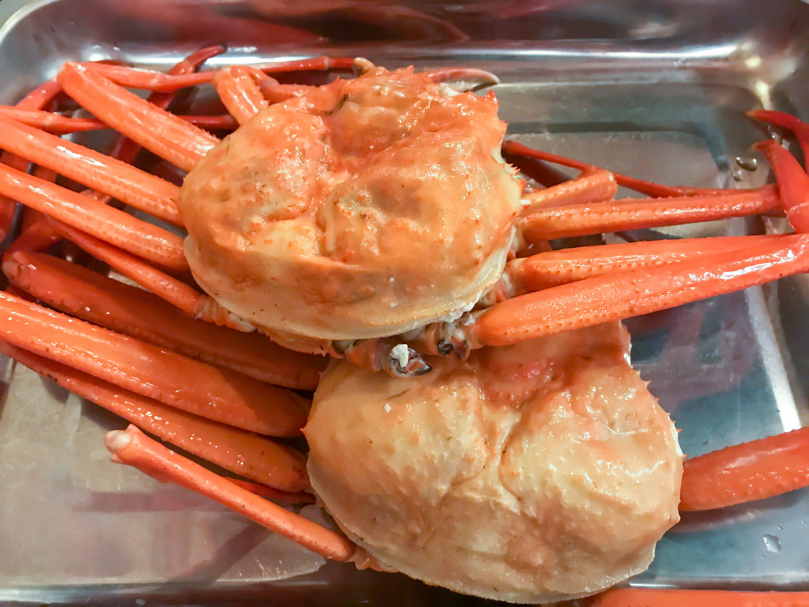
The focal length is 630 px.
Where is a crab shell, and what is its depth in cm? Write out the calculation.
Pixel: (354, 209)
Edge pixels: (186, 255), (511, 167)
Size in pixels = √((511 − 186)² + (255 − 167)²) = 337 px
Real size ≈ 12.0 cm
Distance from the camera = focal length × real size ÷ size in pixels = 630 × 12.0 ÷ 337 = 22.4 cm
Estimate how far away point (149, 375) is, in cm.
27.2
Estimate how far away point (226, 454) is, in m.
0.28
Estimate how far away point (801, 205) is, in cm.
27.9
